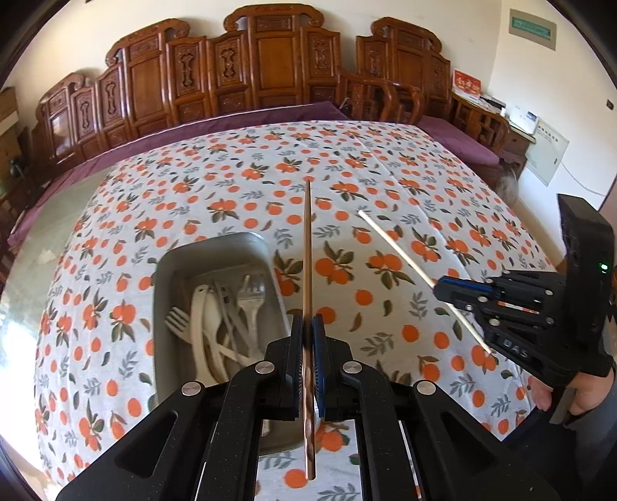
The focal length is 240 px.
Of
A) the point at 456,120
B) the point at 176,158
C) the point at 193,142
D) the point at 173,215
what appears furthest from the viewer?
the point at 456,120

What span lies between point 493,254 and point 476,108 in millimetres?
1296

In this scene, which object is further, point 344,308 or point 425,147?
point 425,147

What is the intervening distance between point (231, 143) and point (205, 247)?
384 mm

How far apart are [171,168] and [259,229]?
0.31m

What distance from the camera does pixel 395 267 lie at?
0.29 m

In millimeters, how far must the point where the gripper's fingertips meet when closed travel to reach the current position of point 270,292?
134

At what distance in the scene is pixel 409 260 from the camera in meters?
0.29

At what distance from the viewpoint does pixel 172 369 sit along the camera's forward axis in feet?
0.59

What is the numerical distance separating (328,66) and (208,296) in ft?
4.32

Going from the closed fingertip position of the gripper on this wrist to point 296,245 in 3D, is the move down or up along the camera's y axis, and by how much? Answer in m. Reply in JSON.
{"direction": "up", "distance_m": 0.056}

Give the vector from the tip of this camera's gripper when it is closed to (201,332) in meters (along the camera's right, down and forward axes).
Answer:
(-0.100, 0.031, 0.069)

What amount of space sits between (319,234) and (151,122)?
1265 mm

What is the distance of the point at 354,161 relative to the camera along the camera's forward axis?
454mm

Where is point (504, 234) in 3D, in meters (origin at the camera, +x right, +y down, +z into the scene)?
(0.386, -0.055, 0.347)

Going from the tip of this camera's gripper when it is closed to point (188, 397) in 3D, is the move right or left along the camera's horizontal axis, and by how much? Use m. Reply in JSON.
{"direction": "left", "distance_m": 0.038}

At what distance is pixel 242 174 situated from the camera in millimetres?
412

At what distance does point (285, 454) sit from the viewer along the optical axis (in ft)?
0.52

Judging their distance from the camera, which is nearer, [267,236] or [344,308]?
[344,308]

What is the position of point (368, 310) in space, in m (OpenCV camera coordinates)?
(0.066, 0.053, 0.251)

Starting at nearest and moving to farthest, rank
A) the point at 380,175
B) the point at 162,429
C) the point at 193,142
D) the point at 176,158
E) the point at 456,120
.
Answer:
the point at 162,429, the point at 380,175, the point at 176,158, the point at 193,142, the point at 456,120

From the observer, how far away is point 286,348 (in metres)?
0.09

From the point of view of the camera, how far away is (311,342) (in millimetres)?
109

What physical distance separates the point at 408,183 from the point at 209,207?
1.199 feet

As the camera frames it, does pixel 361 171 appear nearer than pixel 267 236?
No

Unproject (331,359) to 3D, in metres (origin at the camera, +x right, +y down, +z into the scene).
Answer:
(0.009, 0.038, 0.087)

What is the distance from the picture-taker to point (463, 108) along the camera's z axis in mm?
1027
